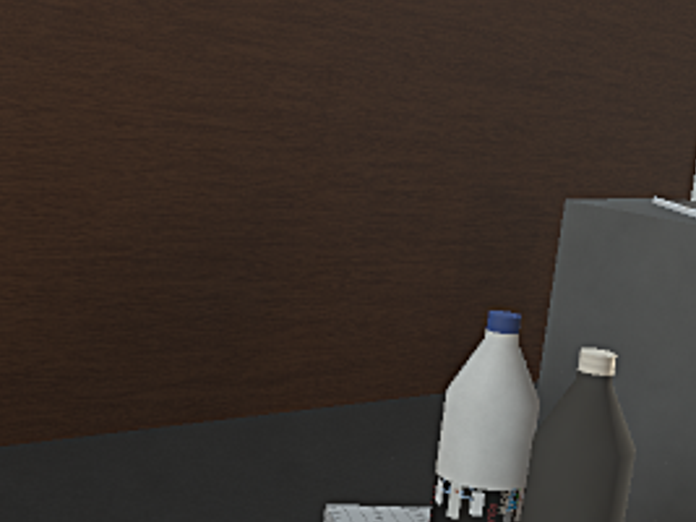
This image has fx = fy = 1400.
<question>please estimate depth for the spot at (x=671, y=207)
a) 72 cm b) 144 cm</question>
<answer>b)</answer>
<question>The spot at (x=671, y=210) and the spot at (x=475, y=416): distance?
a) 53 cm b) 35 cm c) 119 cm d) 79 cm</question>
<answer>b)</answer>
<question>Compared with the spot at (x=582, y=387), is the spot at (x=671, y=210) farther from the camera?
a) Yes b) No</question>
<answer>a)</answer>
<question>Where along the depth axis is the spot at (x=467, y=502), counting from the camera?
a) 215 cm b) 618 cm c) 127 cm d) 364 cm</question>
<answer>c)</answer>
<question>Estimate the camera's range to the spot at (x=475, y=416).
a) 213 cm b) 126 cm</question>
<answer>b)</answer>
<question>distance the spot at (x=671, y=207) and the spot at (x=467, y=502)
a) 18 cm b) 40 cm c) 12 cm d) 27 cm</question>
<answer>b)</answer>
